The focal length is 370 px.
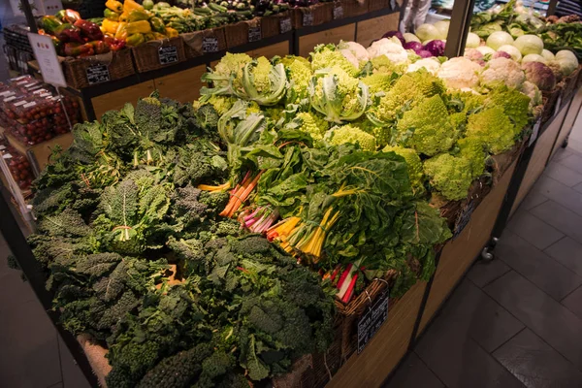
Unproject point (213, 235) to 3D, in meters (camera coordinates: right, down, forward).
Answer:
(-0.37, 0.20, 1.77)

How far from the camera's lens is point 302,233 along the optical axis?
1.68 meters

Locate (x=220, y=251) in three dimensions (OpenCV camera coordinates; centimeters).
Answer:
(-30, 25, 160)

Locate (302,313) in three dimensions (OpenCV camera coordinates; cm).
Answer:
(4, 43, 133)

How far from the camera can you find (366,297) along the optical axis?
153cm

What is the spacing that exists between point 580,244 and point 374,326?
3227 millimetres

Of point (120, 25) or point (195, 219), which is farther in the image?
point (120, 25)

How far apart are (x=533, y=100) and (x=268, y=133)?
7.41ft

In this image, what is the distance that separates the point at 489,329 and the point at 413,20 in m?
5.40

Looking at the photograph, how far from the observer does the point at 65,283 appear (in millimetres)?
1487

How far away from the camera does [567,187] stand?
441 cm

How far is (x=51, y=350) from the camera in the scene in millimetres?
2805

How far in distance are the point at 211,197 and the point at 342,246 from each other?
697 mm

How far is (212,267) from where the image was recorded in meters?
1.59

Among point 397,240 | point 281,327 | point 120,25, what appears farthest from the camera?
point 120,25

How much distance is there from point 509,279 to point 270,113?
2629 millimetres

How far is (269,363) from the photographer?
1.30m

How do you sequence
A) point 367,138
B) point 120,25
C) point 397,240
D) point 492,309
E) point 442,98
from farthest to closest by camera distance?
1. point 120,25
2. point 492,309
3. point 442,98
4. point 367,138
5. point 397,240

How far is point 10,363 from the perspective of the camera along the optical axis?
2723mm

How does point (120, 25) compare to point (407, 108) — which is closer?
point (407, 108)

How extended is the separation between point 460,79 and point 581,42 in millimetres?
2341

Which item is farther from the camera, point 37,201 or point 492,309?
point 492,309

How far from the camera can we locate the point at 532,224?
3.91 metres
